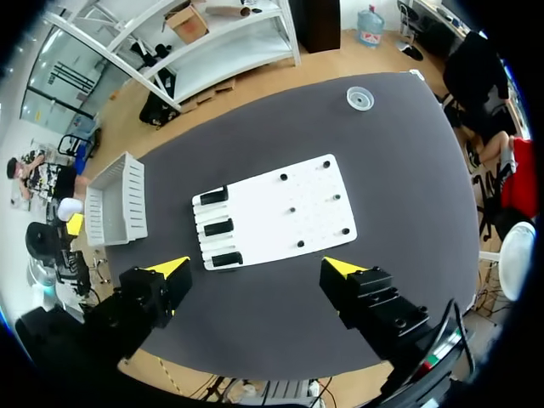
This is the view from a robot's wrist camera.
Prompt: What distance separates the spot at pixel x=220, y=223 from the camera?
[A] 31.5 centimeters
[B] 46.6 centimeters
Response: [A] 31.5 centimeters

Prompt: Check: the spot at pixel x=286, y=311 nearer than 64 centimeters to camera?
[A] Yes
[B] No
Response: [A] Yes

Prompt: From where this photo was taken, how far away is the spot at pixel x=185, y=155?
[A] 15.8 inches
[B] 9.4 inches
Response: [A] 15.8 inches

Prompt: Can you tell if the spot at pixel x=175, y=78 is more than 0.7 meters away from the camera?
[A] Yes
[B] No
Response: [A] Yes

